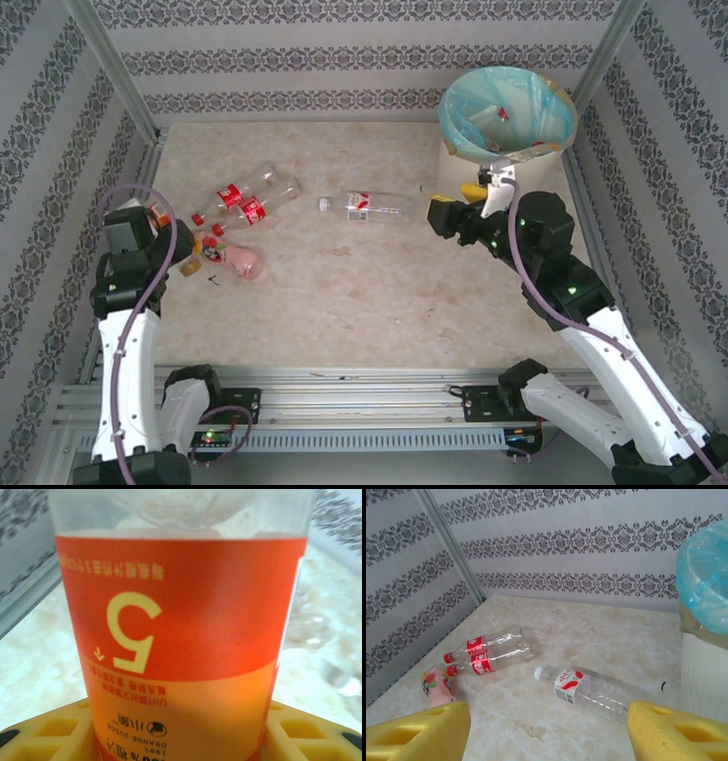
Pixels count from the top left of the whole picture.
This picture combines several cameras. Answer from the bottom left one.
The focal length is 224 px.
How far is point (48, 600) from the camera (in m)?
0.309
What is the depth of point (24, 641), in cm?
28.2
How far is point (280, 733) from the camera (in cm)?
6.3
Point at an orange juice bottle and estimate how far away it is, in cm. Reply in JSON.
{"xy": [181, 630], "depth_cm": 4.2}
